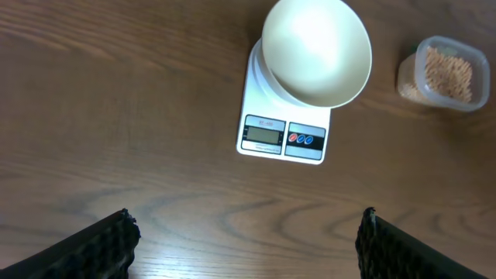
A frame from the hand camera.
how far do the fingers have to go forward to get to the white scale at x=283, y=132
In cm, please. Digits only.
30.4
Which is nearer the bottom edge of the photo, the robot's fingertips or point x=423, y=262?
point x=423, y=262
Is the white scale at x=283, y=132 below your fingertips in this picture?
no
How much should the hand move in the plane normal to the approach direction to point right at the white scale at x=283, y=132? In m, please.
right by 0.053, down by 0.099
